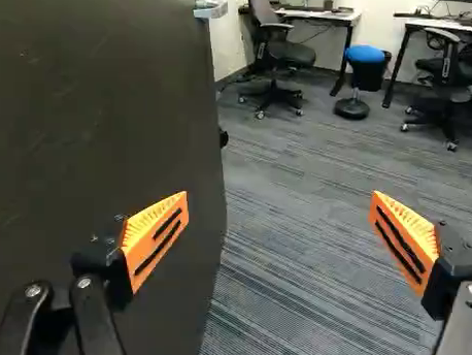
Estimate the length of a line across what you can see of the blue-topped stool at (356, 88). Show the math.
True size ≈ 62.7 cm
Opposite edges: (346, 118), (371, 46)
Size in pixels = sqrt((371 - 346)^2 + (118 - 46)^2) = 76 px
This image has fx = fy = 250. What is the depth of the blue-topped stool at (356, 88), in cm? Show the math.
Depth = focal length * true size / size in pixels = 250 * 62.7 / 76 = 206.2 cm
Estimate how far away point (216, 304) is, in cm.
96.5
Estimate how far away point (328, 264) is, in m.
1.119
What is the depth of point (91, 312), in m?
0.093
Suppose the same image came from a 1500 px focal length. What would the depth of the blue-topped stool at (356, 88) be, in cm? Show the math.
Depth = focal length * true size / size in pixels = 1500 * 62.7 / 76 = 1237.5 cm
